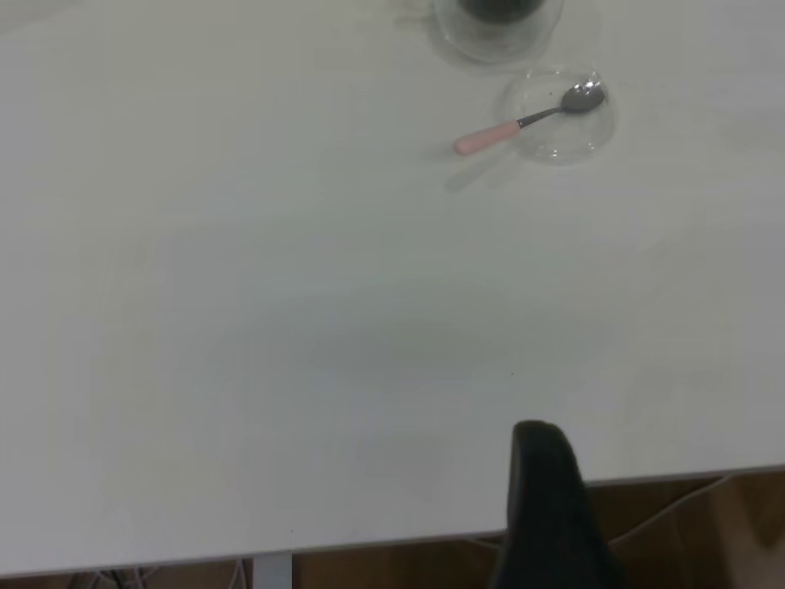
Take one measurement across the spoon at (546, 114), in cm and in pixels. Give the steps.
Real size ≈ 12.5 cm
Edge pixels: (460, 154), (601, 89)
Apparent size = √((601 − 460)² + (154 − 89)²) = 155 px
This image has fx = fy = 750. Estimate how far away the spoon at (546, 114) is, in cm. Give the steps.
Depth = focal length × real size ÷ apparent size = 750 × 12.5 ÷ 155 = 60.5 cm
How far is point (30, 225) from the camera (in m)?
0.55
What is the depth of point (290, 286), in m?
0.53
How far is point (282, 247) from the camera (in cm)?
53.9
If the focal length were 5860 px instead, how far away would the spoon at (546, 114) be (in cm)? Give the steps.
Depth = focal length × real size ÷ apparent size = 5860 × 12.5 ÷ 155 = 472.6 cm
